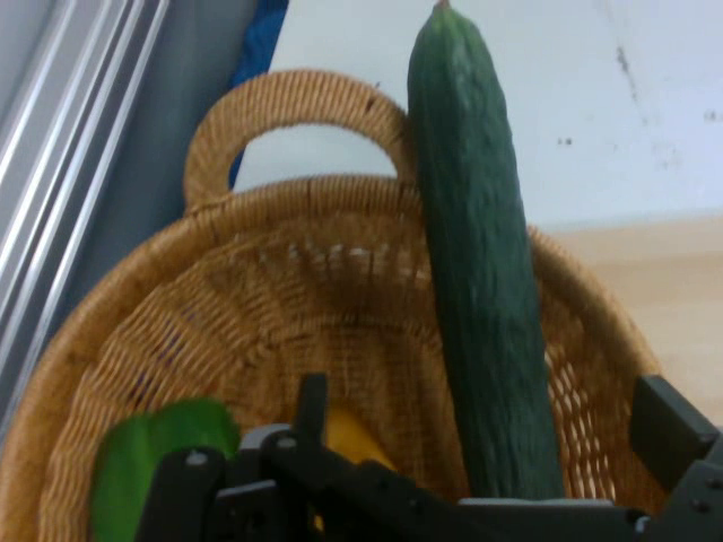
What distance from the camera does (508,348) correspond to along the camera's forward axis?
23.9 cm

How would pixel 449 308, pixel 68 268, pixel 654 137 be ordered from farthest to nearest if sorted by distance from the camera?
pixel 68 268 > pixel 654 137 > pixel 449 308

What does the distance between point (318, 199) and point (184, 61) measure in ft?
1.57

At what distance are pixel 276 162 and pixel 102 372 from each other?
0.17m

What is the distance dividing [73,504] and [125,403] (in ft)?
0.16

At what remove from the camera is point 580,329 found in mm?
285

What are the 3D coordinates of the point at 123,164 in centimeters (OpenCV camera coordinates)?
(-20.7, -9.2, 59.7)

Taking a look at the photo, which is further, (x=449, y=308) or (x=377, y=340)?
(x=377, y=340)

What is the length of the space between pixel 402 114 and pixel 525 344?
102mm

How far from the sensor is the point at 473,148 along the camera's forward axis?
240 millimetres

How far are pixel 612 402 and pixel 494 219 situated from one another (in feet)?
0.33

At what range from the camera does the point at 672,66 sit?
41.2cm

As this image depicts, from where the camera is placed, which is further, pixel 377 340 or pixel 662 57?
pixel 662 57

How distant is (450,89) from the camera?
0.24 metres

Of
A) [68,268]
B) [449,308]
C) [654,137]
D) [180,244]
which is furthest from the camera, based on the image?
[68,268]

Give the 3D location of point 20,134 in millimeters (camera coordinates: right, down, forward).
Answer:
(-226, -90, 457)

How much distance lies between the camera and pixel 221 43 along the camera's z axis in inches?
31.13

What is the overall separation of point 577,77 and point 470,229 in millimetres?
222

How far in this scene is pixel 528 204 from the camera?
1.282 feet

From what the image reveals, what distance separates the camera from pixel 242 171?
0.42 metres

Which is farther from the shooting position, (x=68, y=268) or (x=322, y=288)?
(x=68, y=268)

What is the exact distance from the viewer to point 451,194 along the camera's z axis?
0.24 metres

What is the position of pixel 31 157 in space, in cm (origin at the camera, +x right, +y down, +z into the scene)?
(-21.9, -7.5, 45.7)
